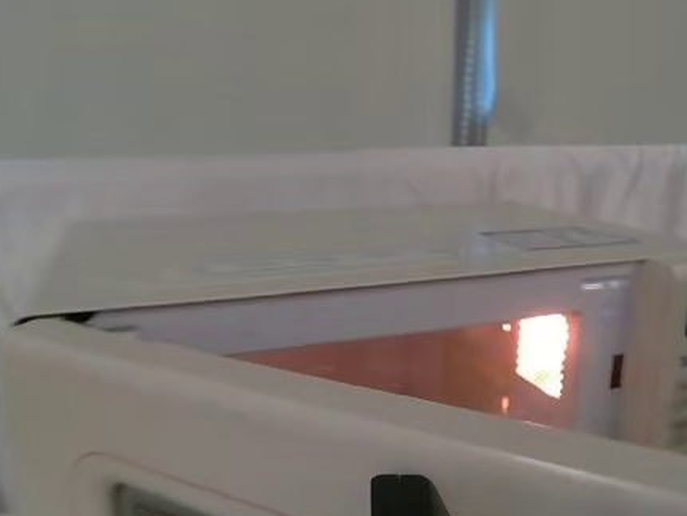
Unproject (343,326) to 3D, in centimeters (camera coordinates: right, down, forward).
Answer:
(0.0, 3.3, 30.6)

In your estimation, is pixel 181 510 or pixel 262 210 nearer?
pixel 181 510

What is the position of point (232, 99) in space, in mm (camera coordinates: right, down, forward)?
(-148, -212, 849)

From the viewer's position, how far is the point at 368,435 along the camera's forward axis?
0.173 m

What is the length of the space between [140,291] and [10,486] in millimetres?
448

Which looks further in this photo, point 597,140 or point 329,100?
point 597,140

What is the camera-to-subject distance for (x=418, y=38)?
35.49 inches

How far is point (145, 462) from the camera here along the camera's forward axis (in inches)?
8.40

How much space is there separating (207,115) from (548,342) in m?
0.626

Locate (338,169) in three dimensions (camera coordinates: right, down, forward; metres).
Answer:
(-0.005, -0.092, 0.656)

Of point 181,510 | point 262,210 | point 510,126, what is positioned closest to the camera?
point 181,510

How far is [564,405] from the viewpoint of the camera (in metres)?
0.360

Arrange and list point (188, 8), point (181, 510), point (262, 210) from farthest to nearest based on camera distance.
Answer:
point (188, 8), point (262, 210), point (181, 510)

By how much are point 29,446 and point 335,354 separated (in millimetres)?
139

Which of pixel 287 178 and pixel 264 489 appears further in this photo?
pixel 287 178

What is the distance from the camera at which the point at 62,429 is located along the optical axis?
0.236 m

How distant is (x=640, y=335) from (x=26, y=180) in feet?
1.719

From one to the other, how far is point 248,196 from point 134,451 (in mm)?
439

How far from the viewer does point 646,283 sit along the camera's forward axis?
1.175 ft

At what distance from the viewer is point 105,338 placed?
0.239 meters

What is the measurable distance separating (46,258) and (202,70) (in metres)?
0.356

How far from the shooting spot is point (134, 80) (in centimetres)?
81.1

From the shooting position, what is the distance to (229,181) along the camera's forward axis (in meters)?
0.627
